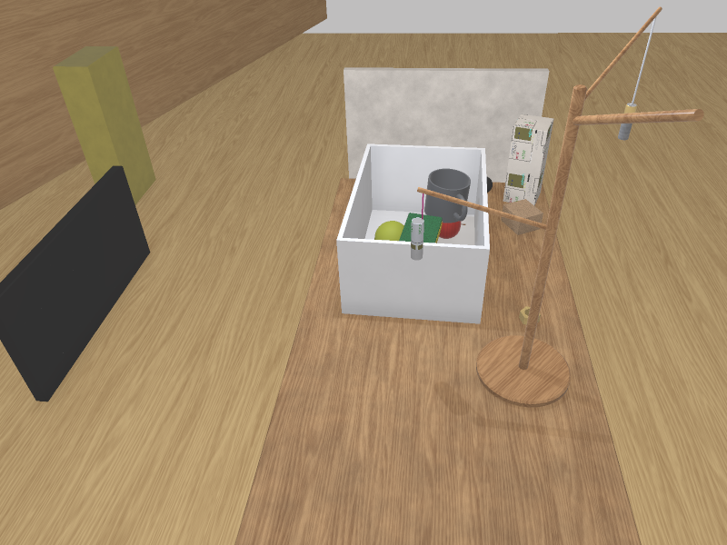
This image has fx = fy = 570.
What depth does the camera see the mug at (443, 206) at?
[A] 15 centimetres [B] 114 centimetres [C] 30 centimetres [D] 58 centimetres
[B]
What's the distance to the box at (523, 212) from the camera position?
[A] 127 centimetres [B] 255 centimetres [C] 64 centimetres
[A]
Distance of the battery at (417, 238) from the lens?
[A] 84 centimetres [B] 131 centimetres
[A]
Report the depth value at pixel (514, 337).
[A] 101 centimetres [B] 48 centimetres [C] 212 centimetres
[A]
How long would a straight line from pixel (507, 396) to the mug at (443, 206) be?
[A] 41 centimetres [B] 24 centimetres [C] 15 centimetres [D] 9 centimetres
[A]
Depth to pixel (395, 104), please.
[A] 94 centimetres [B] 56 centimetres [C] 159 centimetres
[C]
Checking: how far is pixel (375, 301) from my camera right now?
[A] 199 centimetres [B] 57 centimetres [C] 106 centimetres [D] 30 centimetres
[C]
Compare the depth of pixel (507, 396) and pixel (447, 240); which is closer to the camera?
[A] pixel (507, 396) [B] pixel (447, 240)
[A]
